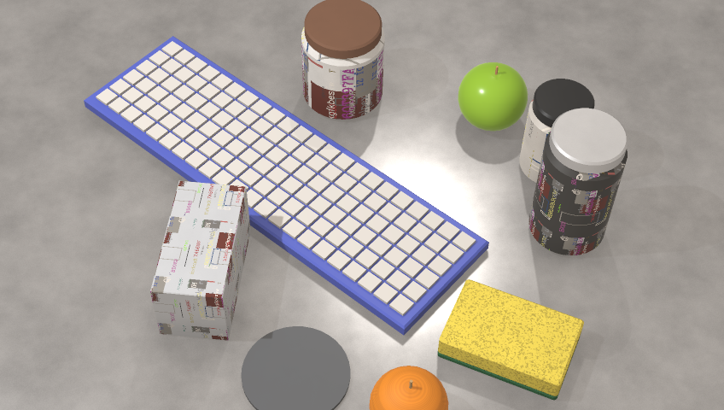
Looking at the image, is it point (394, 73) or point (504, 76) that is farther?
point (394, 73)

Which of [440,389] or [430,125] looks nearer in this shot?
[440,389]

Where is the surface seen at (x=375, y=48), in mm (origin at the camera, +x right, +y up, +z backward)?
(13, 158, -1161)

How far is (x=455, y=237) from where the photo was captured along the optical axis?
110.9cm

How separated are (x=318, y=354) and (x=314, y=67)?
0.30 meters

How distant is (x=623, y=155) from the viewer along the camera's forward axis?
1022mm

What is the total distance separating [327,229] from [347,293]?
70mm

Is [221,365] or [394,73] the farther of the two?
[394,73]

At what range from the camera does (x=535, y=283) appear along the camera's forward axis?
1.09 m

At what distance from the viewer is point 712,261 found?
1112 millimetres

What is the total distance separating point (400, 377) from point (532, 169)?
0.974ft

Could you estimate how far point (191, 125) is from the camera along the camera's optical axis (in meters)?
1.19

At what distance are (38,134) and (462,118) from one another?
1.456 ft

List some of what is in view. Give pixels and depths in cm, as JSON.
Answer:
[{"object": "jar", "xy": [578, 181], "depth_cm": 102.1}, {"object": "sponge", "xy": [510, 339], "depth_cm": 102.1}]

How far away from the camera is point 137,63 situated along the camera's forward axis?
1.25m

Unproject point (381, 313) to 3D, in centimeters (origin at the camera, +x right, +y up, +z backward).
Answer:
(1.8, -10.0, -105.7)

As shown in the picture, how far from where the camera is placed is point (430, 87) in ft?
4.10

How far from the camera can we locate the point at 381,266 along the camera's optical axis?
1.08 m
